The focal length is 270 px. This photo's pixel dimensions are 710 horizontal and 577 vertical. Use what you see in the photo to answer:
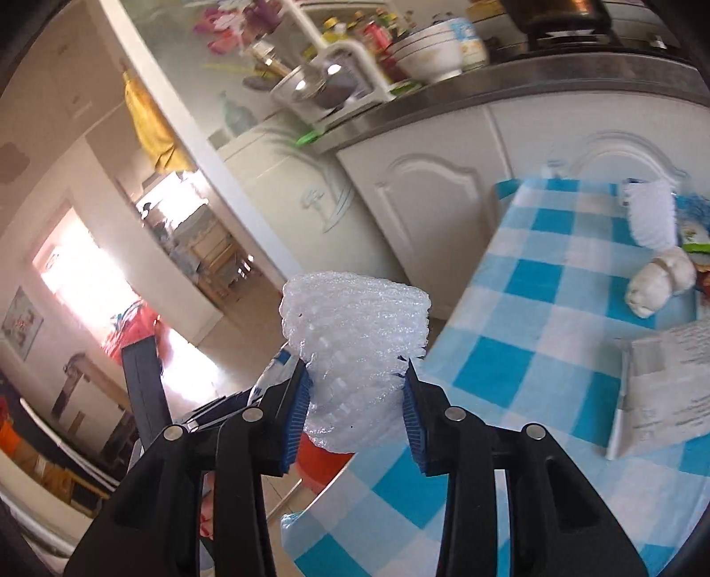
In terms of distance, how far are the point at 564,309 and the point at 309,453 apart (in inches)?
14.99

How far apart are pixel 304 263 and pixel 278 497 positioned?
0.857 m

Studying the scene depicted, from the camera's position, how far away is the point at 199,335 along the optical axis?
7.604ft

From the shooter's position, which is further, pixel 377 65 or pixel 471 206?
pixel 471 206

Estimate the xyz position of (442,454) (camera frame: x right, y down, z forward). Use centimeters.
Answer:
(2.4, 4.5, 6.4)

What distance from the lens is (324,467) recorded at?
35.5 cm

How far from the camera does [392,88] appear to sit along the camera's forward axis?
1.299ft

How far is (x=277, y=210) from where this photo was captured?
2.150 ft

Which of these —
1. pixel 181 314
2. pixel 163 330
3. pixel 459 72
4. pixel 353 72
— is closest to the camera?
pixel 459 72

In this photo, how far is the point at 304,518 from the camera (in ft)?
0.587

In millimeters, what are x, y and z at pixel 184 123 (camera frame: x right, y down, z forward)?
(-380, -377, 426)

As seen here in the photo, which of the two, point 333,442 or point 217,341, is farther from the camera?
point 217,341

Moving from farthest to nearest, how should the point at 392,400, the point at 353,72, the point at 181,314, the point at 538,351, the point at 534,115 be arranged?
the point at 181,314
the point at 353,72
the point at 534,115
the point at 538,351
the point at 392,400

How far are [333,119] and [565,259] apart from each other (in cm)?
53.4

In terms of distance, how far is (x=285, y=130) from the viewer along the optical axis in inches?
24.04

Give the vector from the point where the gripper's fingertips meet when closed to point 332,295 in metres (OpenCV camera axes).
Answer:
(-0.014, -0.036, 0.011)

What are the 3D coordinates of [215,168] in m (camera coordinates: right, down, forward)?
(-0.313, -0.278, 0.502)

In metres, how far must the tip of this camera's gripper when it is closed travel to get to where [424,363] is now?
0.137

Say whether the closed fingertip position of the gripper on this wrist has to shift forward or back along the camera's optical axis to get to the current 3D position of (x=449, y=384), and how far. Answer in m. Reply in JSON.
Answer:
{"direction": "forward", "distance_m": 0.089}

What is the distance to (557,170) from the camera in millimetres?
316

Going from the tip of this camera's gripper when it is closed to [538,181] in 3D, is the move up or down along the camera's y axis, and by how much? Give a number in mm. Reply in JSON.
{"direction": "up", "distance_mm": 220}

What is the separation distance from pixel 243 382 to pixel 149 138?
1.380 metres

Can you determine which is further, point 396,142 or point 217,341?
point 217,341

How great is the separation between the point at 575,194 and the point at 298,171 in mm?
636

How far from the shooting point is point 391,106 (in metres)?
0.404

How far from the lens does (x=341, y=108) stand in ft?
1.581

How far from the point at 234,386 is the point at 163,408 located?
1.562 metres
